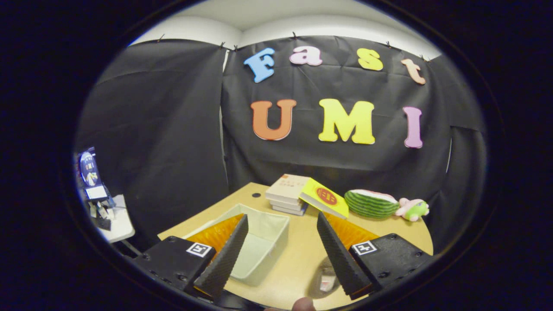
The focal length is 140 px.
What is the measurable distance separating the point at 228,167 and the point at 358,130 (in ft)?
3.375

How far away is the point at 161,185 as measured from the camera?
0.665m

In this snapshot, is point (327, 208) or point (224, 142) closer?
point (327, 208)

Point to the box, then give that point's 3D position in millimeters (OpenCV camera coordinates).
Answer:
(264, 241), at (-63, 337, 435)

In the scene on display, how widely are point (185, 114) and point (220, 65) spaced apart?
23.35 inches

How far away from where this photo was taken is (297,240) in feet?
1.479

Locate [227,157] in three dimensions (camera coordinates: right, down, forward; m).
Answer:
(-0.449, -0.038, 1.118)

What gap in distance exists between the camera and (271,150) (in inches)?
38.29

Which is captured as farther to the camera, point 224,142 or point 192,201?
point 224,142

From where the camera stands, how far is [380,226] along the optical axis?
45.3 cm

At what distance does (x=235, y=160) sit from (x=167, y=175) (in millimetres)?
555

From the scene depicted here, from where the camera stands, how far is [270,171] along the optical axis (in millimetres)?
1009

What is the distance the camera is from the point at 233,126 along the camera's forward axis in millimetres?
1012

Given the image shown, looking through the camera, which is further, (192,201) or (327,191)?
(192,201)

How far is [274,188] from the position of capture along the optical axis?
693 millimetres

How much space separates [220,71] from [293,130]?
866 mm

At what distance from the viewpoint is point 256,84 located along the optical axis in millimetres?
919

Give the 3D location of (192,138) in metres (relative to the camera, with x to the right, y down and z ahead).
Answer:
(-0.621, -0.181, 0.844)
